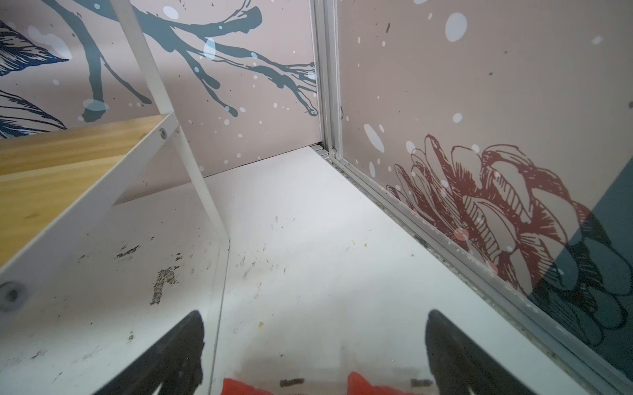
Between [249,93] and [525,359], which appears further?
[249,93]

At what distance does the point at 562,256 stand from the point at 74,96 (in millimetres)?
652

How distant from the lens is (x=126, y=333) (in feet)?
0.70

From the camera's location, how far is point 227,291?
0.24 meters

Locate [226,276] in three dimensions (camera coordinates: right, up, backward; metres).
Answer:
(-0.102, -0.088, -0.253)

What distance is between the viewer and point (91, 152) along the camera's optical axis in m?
0.14

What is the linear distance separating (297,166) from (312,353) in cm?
30.8

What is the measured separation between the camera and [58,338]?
216mm

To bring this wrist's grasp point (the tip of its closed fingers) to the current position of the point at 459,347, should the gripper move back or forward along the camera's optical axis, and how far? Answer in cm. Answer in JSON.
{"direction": "back", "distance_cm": 2.2}

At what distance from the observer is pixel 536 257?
0.22 metres

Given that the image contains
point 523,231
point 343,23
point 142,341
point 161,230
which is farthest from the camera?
point 343,23

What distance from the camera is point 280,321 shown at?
0.682 ft

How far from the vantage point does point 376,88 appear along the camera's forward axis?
35.6 centimetres

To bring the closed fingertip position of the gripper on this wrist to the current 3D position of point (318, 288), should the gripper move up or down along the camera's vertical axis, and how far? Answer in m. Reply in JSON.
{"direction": "down", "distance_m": 0.041}

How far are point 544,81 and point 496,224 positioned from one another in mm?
141

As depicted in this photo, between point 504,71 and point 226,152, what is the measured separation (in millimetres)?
455

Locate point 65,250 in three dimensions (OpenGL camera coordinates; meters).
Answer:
(-0.098, -0.020, -0.086)

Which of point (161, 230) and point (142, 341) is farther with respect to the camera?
point (161, 230)

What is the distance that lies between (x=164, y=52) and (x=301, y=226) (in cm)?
35.1

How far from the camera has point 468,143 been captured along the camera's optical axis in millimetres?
249

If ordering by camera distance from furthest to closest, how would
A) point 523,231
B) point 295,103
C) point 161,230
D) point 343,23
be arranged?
point 295,103, point 343,23, point 161,230, point 523,231

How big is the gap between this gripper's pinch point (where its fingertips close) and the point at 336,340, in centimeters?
11.9

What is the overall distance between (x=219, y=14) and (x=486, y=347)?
529 millimetres

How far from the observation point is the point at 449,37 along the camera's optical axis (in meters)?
0.23

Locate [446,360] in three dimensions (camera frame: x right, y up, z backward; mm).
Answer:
(47, -56, -79)

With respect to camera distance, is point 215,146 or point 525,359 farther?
point 215,146

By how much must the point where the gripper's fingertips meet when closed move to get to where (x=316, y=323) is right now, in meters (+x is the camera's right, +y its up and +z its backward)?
(0.002, -0.061, -0.109)
